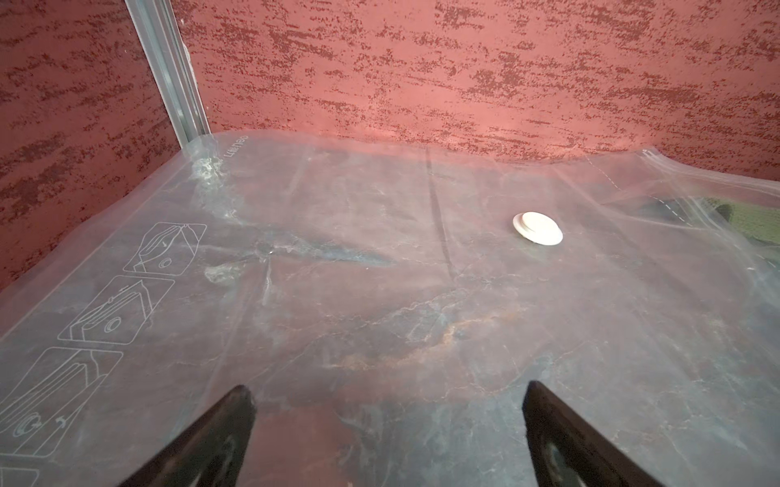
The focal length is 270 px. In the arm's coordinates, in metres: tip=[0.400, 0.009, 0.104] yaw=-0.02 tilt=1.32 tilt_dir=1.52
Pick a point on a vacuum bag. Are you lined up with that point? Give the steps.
Vacuum bag: pixel (379, 274)
Spot straight below the gripper: (368, 464)
Gap right in the picture ≈ 0.003 m
Gap up in the picture ≈ 0.135 m
Picture right, in the arm's axes = (cos(yaw), sin(yaw)) = (cos(-0.02), sin(-0.02)) = (1.000, -0.020)
Picture up, in the arm's axes = (-sin(yaw), cos(yaw)) = (0.020, 1.000)
Move = gap right × picture right + gap up × picture up = 0.003 × (1.000, -0.020) + 0.135 × (0.020, 1.000) = (0.006, 0.135) m
New position = tip + move = (0.400, 0.009) + (0.006, 0.135) = (0.406, 0.144) m
Distance to move = √(0.006² + 0.135²) = 0.135 m
Lined up (within 0.02 m)? 0.135 ≥ 0.02, so no
